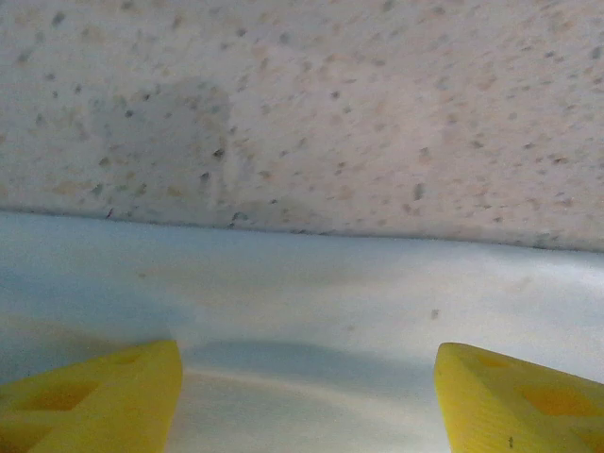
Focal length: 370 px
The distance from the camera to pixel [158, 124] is 8.9 cm.
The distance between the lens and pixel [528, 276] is 14.5 cm.
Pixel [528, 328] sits 15.2 cm from the camera.
